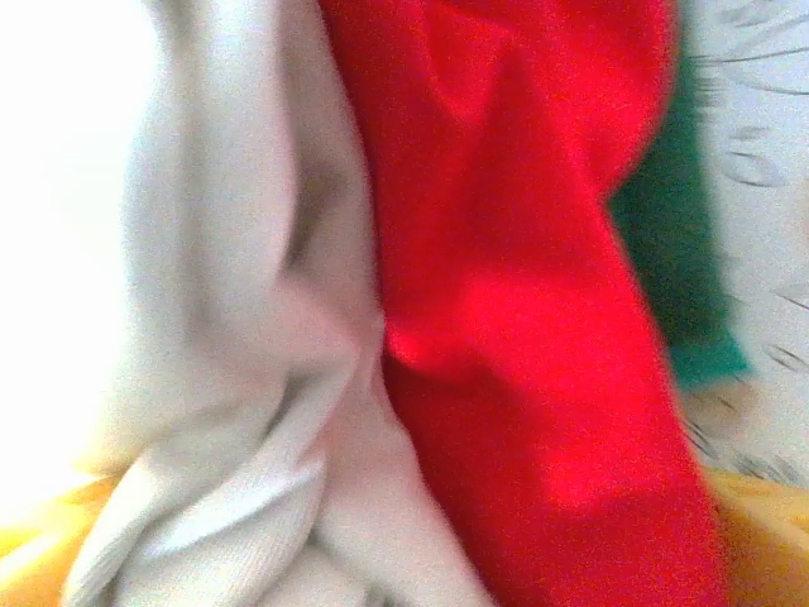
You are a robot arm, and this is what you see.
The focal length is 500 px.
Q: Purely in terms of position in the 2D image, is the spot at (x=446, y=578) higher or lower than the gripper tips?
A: lower
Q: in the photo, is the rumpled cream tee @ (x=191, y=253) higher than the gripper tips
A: yes
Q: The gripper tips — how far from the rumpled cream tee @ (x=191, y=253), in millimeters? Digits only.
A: 58
